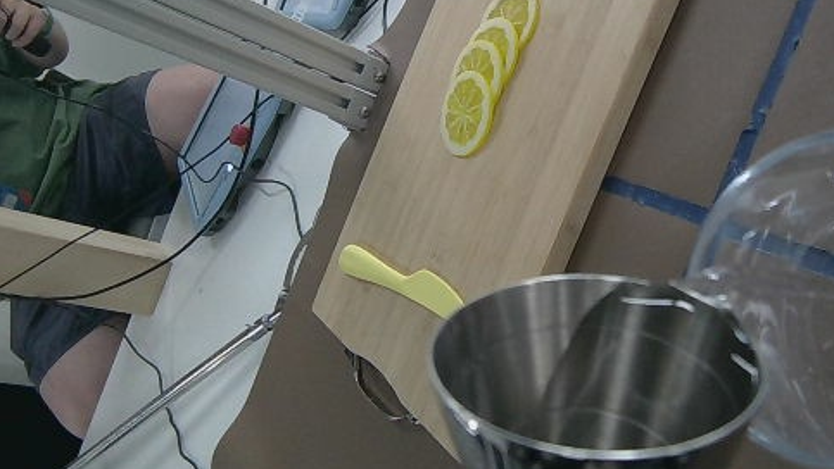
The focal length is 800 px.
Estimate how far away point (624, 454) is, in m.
0.139
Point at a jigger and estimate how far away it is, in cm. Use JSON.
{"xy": [593, 378], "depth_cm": 18.7}
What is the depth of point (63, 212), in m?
1.475
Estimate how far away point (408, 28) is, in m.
0.683
